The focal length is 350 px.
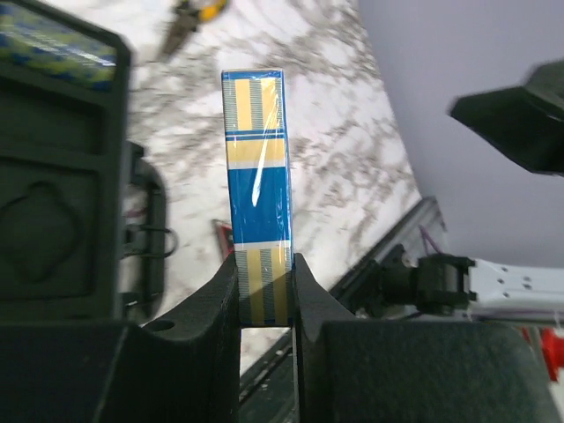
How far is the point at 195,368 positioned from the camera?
6.5cm

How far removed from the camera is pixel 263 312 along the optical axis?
0.123 m

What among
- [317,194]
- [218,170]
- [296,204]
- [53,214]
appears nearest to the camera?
[53,214]

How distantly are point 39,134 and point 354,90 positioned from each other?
51.9 cm

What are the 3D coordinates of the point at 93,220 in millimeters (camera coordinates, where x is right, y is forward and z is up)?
(-143, 257, -4)

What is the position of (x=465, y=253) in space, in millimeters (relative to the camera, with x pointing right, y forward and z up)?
(421, 799, -87)

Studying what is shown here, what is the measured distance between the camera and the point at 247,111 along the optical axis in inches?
4.48

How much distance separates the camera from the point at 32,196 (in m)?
0.240

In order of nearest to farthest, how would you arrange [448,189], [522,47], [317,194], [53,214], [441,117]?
1. [53,214]
2. [317,194]
3. [522,47]
4. [441,117]
5. [448,189]

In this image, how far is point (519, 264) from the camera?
0.737 m

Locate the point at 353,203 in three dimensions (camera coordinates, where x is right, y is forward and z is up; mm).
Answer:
(115, 577, 21)

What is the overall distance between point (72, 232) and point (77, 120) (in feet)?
0.288

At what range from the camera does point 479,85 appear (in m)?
0.639

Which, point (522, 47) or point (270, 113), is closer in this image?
point (270, 113)

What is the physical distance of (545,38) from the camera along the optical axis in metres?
0.559

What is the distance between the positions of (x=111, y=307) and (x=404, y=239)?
55.8cm

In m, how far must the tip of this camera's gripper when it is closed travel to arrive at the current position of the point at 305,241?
0.335

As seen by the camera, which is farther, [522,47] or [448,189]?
[448,189]

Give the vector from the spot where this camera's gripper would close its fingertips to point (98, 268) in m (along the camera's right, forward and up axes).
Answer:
(-0.128, 0.098, -0.019)

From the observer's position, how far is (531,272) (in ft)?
1.481

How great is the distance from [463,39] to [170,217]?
61.5cm

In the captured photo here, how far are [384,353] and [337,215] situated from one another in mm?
514

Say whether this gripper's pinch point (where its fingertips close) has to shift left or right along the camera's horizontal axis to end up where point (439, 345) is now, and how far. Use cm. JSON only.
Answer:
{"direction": "right", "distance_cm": 2.1}

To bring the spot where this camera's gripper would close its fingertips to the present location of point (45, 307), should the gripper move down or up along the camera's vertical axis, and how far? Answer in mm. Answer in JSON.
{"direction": "down", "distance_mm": 41}

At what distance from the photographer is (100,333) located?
0.127 feet

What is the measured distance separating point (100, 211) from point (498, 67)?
68.3cm
